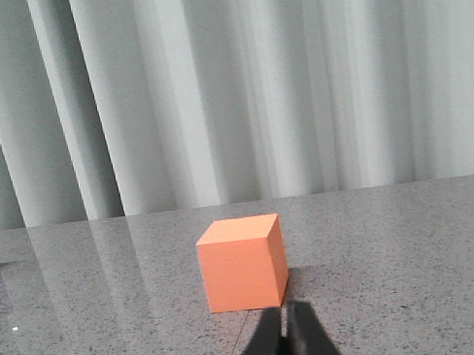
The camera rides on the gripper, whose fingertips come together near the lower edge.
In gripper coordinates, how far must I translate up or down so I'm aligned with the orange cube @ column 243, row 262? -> Shift 10 cm down.
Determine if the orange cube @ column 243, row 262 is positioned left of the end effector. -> yes
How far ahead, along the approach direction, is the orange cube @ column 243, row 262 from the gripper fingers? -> About 25 cm, forward only.
